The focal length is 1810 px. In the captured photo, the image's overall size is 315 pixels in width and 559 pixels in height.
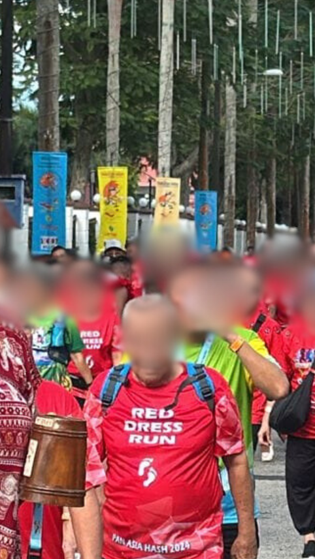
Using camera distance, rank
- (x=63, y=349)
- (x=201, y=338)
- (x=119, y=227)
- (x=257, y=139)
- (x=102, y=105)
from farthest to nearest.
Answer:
(x=102, y=105) > (x=63, y=349) > (x=257, y=139) > (x=119, y=227) > (x=201, y=338)

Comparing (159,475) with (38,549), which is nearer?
(38,549)

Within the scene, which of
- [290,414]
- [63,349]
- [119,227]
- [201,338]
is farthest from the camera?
[290,414]

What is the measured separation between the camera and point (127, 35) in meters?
39.2

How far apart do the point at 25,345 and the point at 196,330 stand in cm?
309

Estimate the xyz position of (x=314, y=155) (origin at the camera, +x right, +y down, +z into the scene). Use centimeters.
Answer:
(22, -17, 254)

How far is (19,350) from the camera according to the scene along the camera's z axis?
410 centimetres

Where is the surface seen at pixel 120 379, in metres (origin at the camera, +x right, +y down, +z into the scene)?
(-0.13, 0.36, 6.40)

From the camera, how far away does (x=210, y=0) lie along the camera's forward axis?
108 feet

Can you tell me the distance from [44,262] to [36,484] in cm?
301

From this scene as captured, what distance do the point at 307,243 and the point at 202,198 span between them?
67cm

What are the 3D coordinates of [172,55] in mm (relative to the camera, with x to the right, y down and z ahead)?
(277, -4278, 34917)

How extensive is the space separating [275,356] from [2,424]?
182 inches

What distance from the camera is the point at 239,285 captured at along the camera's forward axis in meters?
1.02

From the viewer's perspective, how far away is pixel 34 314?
44.6 inches

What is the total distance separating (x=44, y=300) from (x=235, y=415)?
17.7 ft

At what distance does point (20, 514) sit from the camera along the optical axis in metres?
5.43

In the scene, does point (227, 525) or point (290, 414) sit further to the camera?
point (290, 414)

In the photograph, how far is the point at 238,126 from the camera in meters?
5.66

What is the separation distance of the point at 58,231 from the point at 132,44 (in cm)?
3815

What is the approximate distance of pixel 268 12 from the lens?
1323 centimetres

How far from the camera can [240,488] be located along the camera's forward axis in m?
6.83

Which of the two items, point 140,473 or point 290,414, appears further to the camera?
point 290,414
